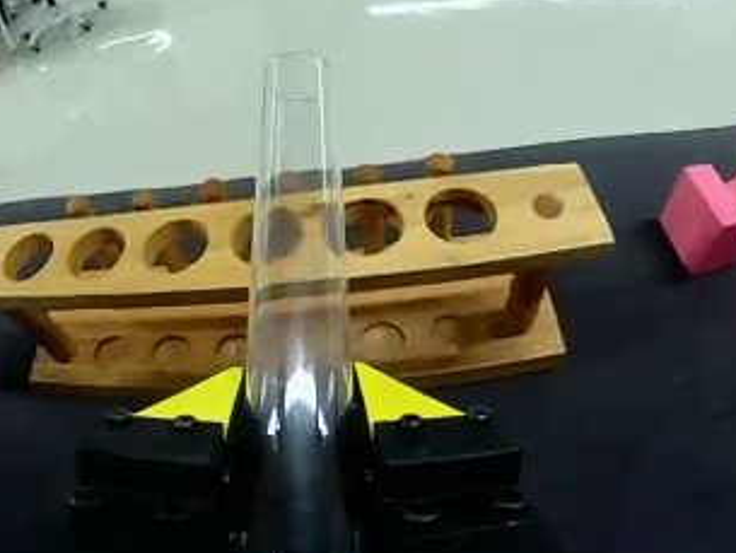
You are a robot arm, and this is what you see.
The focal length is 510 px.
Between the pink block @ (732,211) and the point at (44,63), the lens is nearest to the pink block @ (732,211).
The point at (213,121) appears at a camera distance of 1.65m.
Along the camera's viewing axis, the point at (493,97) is 1.64m out.
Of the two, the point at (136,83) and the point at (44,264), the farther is the point at (136,83).
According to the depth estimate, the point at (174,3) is 2.33m from the camera.
